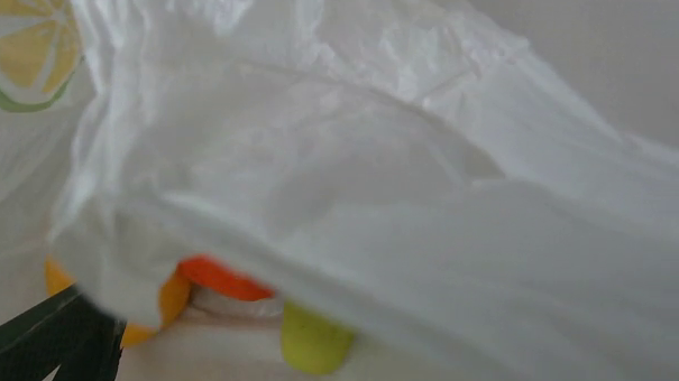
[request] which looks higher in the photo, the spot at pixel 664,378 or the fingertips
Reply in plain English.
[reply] The fingertips are higher in the photo.
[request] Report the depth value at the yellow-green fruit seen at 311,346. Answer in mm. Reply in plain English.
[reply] The yellow-green fruit seen at 311,346 is at a depth of 191 millimetres.
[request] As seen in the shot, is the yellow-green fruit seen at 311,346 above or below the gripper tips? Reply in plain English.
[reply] In the shot, the yellow-green fruit seen at 311,346 is below the gripper tips.
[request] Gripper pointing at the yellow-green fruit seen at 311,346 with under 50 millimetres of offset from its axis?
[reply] No.
